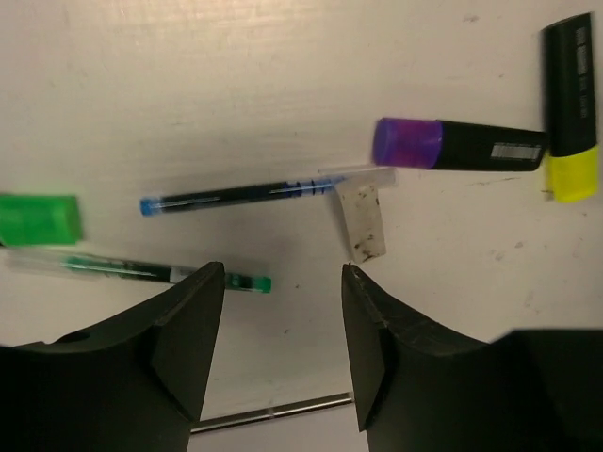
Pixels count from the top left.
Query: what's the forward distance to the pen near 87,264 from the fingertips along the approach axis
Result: 3.0 centimetres
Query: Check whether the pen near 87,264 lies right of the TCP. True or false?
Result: false
